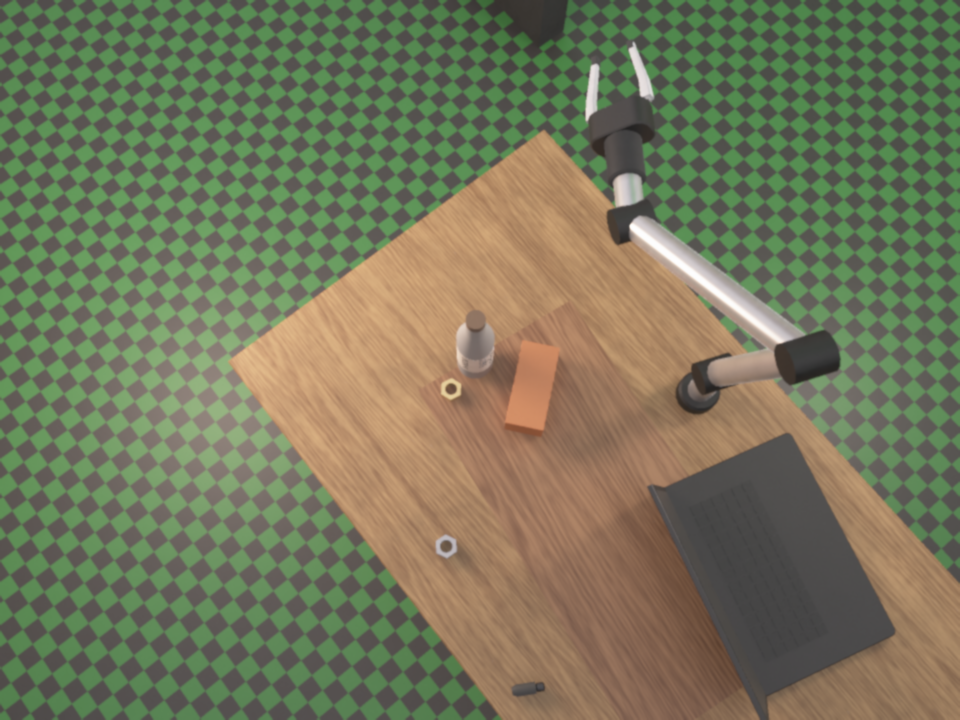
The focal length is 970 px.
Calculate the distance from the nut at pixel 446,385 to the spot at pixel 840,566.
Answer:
0.7 m
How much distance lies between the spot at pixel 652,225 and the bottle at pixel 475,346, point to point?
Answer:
0.3 m
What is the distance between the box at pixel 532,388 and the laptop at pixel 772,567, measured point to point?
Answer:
0.5 m
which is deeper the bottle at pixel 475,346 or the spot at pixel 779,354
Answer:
the bottle at pixel 475,346
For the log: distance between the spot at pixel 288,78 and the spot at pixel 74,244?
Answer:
0.7 m
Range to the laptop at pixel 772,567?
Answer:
1.6 m
